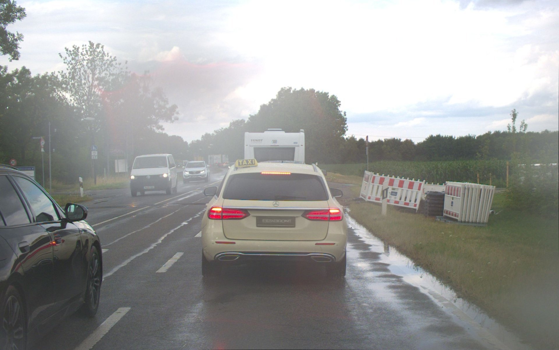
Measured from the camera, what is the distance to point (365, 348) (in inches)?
320

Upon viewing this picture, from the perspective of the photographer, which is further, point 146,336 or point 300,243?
point 300,243

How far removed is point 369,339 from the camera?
8.41 meters

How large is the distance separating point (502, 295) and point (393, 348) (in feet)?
8.80

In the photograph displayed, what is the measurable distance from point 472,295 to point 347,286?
1.62 m

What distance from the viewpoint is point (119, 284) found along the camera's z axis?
1232 centimetres

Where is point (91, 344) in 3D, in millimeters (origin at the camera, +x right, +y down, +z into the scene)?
(-1521, 1400, 8170)

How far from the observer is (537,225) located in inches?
982

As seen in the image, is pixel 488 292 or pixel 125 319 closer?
pixel 125 319

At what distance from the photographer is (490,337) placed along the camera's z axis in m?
8.68

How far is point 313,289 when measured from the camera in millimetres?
11670

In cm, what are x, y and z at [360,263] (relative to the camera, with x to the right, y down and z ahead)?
(97, 106, 1165)

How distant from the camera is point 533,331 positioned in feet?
28.2

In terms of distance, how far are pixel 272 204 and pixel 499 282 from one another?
274cm

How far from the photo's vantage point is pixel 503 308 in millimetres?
9888

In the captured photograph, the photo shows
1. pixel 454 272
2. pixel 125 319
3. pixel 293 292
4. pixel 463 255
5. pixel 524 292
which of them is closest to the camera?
pixel 125 319

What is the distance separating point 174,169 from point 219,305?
36.0 metres

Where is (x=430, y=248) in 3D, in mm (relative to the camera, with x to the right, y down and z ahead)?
(2372, 1191, 15510)

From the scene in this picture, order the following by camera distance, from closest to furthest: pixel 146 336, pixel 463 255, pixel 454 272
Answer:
pixel 146 336
pixel 454 272
pixel 463 255

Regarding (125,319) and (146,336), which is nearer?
(146,336)

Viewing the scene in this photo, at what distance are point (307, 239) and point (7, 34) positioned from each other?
33.1 metres

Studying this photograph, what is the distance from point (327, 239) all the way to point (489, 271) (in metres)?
2.08

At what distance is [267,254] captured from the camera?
11.6 m
